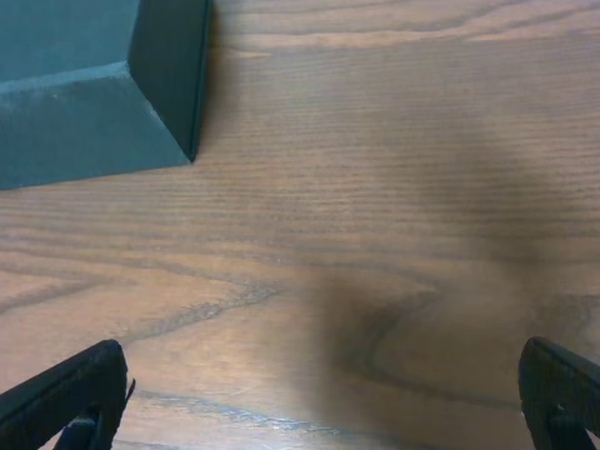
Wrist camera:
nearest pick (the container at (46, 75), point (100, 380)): point (100, 380)
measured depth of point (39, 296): 24.3 cm
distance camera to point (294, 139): 26.2 cm
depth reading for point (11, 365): 22.6 cm
